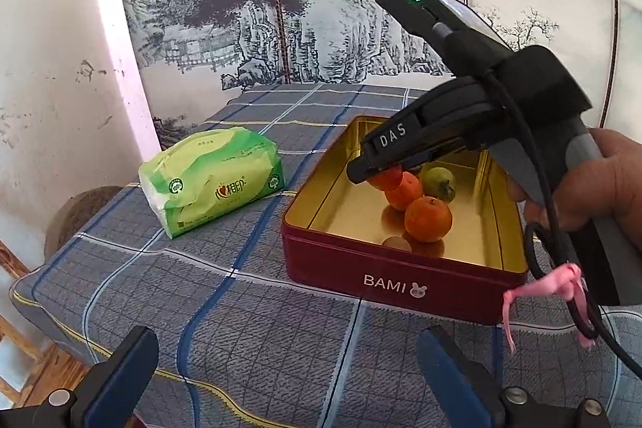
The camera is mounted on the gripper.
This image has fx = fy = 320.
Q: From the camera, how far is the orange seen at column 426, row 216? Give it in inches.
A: 9.5 inches
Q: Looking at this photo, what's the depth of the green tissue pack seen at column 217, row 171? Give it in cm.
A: 29.2 centimeters
